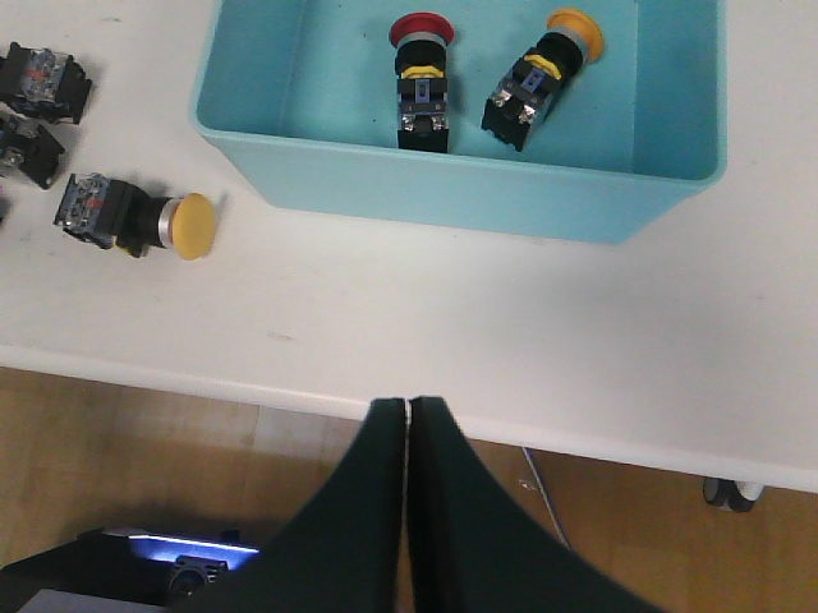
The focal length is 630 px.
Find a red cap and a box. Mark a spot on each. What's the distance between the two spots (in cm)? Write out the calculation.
Red cap: at (416, 22), depth ≈ 37.2 cm
Box: at (294, 98), depth ≈ 40.4 cm
Offset across the image ≈ 8.5 cm
Depth offset = 40.4 - 37.2 = 3.2 cm
Total distance = √(offset across the image² + depth offset²) = √(8.5² + 3.2²) = 9.1 cm
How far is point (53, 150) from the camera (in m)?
0.385
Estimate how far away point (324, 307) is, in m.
0.372
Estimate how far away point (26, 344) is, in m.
0.370
